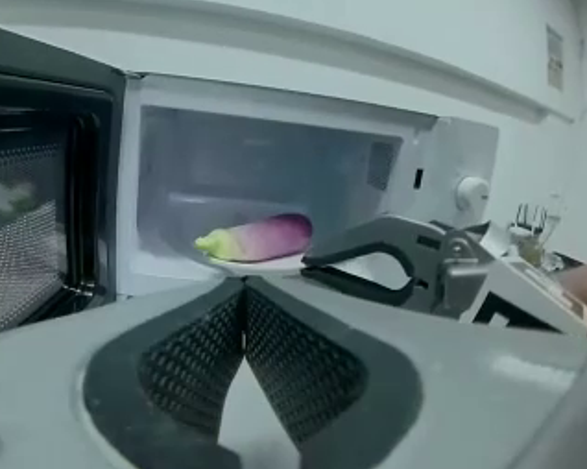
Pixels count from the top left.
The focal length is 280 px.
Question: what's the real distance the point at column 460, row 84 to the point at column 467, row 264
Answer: 2.039 m

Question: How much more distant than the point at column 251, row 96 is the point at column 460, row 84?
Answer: 1.369 m

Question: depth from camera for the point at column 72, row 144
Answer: 0.160 m

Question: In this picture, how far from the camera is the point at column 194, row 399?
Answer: 0.086 m

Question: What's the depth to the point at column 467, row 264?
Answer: 0.164 m

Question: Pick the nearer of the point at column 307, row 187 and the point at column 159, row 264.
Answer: The point at column 159, row 264

